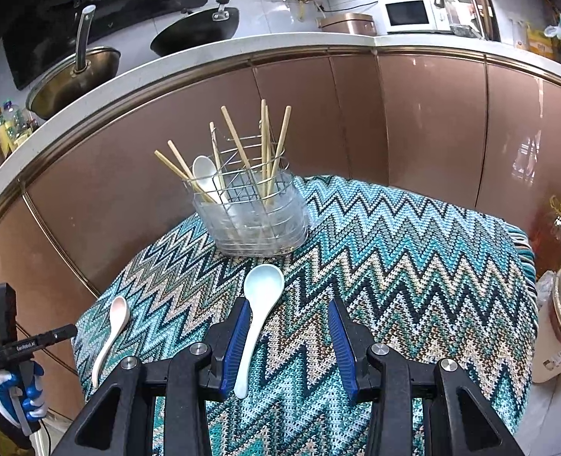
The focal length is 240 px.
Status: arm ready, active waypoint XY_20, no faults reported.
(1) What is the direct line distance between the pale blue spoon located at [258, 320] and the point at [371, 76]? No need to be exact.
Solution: 945 millimetres
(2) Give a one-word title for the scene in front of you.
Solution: Kitchen
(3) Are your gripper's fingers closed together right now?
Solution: No, they are spread apart.
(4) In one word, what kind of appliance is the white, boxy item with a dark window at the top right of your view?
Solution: Microwave
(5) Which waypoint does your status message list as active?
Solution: The active waypoint is XY_20.
